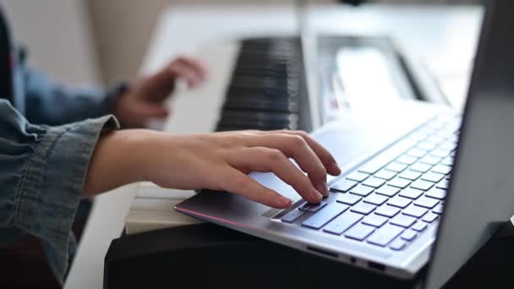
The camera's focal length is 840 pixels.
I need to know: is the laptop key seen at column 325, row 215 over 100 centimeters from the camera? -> no
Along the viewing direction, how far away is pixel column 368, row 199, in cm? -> The depth is 60.7 centimeters.
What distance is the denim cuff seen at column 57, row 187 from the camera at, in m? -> It's about 0.637 meters away.
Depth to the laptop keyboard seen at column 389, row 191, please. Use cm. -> 61.7 centimeters.
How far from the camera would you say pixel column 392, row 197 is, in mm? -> 609 millimeters.
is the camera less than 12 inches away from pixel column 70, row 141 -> no
